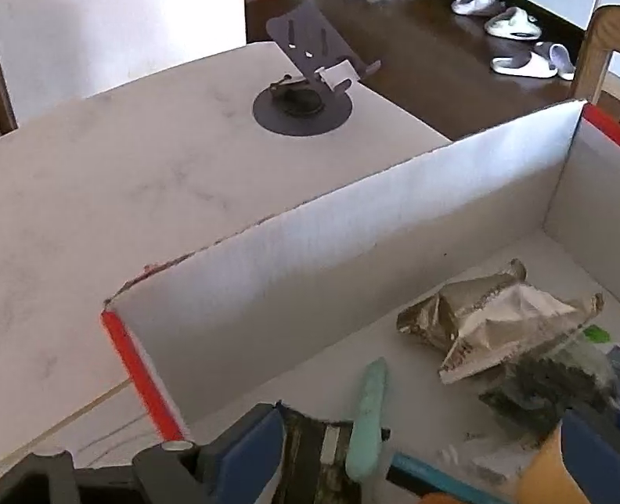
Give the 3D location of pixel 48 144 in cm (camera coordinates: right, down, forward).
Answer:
(-22.7, -9.1, 46.2)

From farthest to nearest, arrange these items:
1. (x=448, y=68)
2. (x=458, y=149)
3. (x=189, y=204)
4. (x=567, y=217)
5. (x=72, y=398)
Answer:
(x=448, y=68)
(x=189, y=204)
(x=567, y=217)
(x=72, y=398)
(x=458, y=149)

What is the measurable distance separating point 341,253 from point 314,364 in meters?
0.073

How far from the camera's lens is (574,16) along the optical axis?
1.833 meters

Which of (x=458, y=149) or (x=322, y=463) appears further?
(x=458, y=149)

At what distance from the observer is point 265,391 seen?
0.304m

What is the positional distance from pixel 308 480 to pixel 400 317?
0.112 metres

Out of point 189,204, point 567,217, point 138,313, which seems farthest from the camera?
point 189,204

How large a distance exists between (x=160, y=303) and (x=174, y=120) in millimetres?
284

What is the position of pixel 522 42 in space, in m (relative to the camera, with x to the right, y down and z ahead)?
(0.794, -0.823, 2.055)

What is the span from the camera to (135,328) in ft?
0.738

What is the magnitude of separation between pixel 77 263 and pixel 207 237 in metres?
0.093

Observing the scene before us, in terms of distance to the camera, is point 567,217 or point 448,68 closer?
point 567,217

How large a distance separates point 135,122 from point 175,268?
293mm

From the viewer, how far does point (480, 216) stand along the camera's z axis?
32.3 cm

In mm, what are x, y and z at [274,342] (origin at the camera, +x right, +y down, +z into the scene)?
(-18, 44, 288)

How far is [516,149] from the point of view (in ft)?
0.982

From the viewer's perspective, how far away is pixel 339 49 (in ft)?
1.436

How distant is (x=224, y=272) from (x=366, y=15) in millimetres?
2243

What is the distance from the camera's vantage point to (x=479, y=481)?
220 mm

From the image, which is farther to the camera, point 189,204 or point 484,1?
point 484,1

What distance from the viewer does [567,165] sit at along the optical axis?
1.084 ft

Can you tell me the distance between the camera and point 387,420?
0.291 m
